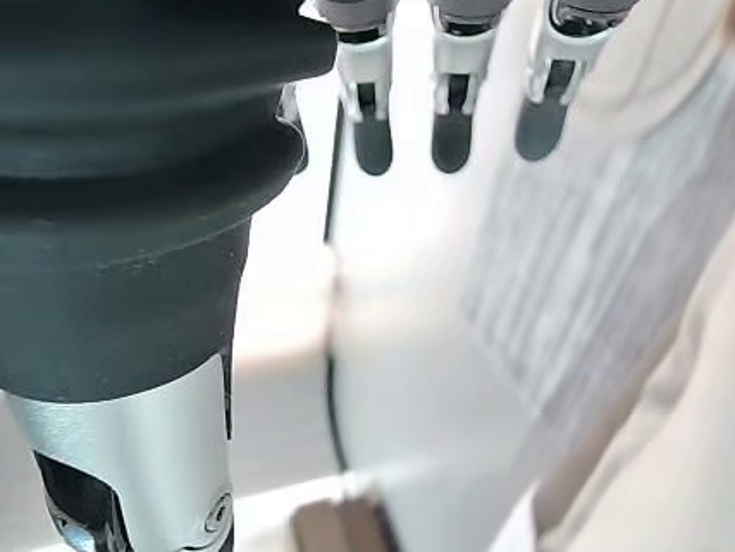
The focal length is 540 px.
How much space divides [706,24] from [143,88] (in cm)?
85.6

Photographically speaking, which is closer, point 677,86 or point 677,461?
point 677,461

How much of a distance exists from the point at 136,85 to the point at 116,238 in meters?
0.01

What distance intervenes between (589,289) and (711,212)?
0.25 meters

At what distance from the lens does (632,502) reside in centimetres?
40.5

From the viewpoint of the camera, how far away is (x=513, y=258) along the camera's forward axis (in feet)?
3.68

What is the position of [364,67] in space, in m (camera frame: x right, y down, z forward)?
(0.000, -0.050, 0.133)

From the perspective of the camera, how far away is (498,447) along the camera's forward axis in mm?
1255

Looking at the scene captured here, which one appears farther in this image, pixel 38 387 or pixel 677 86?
pixel 677 86

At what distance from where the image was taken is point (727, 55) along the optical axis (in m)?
0.68

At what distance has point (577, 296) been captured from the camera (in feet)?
3.16

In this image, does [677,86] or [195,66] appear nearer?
[195,66]

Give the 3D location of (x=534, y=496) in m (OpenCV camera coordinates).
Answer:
(0.252, 0.331, 0.791)

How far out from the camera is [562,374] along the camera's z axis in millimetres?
1019

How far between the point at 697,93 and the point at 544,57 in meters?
0.71

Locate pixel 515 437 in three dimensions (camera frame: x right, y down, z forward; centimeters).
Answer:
(33.3, 36.1, 118.0)

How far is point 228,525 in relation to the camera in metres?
0.10

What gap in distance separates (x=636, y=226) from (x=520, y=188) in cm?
28.8

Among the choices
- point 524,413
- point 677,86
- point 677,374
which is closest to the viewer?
point 677,374

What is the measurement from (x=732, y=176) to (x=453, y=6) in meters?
0.73

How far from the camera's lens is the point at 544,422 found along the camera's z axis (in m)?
1.08

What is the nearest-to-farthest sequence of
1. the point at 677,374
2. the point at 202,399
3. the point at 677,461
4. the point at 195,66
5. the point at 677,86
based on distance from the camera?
the point at 195,66 → the point at 202,399 → the point at 677,461 → the point at 677,374 → the point at 677,86

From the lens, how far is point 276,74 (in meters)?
0.06
